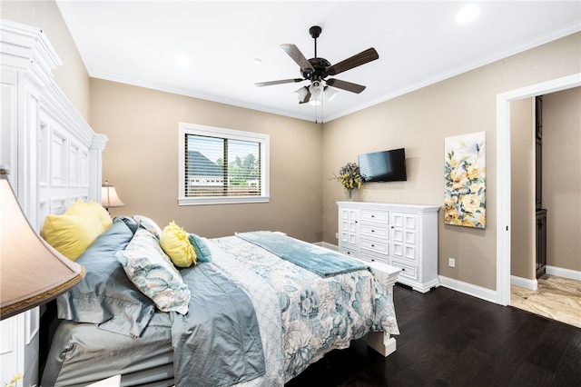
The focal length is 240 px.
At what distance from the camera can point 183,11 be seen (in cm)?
219

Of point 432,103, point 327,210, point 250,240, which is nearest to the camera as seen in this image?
point 250,240

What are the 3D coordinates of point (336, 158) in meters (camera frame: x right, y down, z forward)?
(0.95, -0.73, 5.09)

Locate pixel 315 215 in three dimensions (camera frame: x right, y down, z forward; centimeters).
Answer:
(54, 48, 532)

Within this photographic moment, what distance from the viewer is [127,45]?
8.84 ft

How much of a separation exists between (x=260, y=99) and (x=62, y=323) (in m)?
3.86

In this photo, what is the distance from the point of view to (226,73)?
10.8 ft

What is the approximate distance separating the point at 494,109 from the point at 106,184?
15.8 feet

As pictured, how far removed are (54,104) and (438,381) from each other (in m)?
3.02

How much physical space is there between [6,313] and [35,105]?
3.18ft

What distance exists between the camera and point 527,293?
122 inches

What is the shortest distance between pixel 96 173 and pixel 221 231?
1978 mm

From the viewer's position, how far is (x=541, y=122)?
3750 millimetres

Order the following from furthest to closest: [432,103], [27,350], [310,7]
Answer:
[432,103] > [310,7] > [27,350]

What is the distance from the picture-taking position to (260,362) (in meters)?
1.31

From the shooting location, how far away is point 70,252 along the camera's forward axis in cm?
130

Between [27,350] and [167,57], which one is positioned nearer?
[27,350]

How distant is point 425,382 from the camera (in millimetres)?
1695

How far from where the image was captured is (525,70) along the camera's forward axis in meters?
2.65

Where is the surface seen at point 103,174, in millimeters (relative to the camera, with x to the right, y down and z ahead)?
(-2527, -252, 3311)

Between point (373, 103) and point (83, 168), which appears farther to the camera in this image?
point (373, 103)

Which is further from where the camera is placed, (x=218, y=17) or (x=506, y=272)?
(x=506, y=272)

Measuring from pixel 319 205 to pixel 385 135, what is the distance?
2015 millimetres
